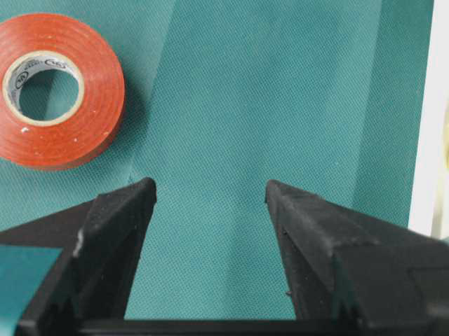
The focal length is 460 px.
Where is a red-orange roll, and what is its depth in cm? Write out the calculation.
Pixel: (38, 42)
Edge pixels: (62, 15), (62, 169)
Span in pixels = 169 - 15 = 154 px
True span ~ 7.4 cm
Depth = focal length * true span / span in pixels = 460 * 7.4 / 154 = 22.1 cm
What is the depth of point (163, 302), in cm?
22.7
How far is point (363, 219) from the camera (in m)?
0.108
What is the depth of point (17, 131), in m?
0.208
